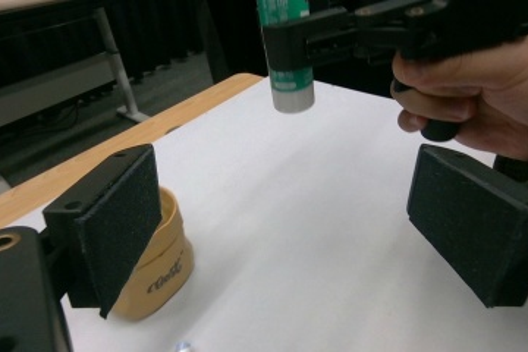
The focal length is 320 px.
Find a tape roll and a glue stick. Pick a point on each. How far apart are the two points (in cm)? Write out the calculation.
Tape roll: pixel (160, 264), depth ≈ 23.8 cm
Glue stick: pixel (292, 81), depth ≈ 17.1 cm
Gap across the image ≈ 14.9 cm
Depth gap = 23.8 - 17.1 = 6.7 cm
Total distance = √(gap across the image² + depth gap²) = √(14.9² + 6.7²) = 16.3 cm
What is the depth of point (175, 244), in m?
0.247
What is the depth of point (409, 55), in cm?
14.3
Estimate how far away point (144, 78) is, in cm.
241.8
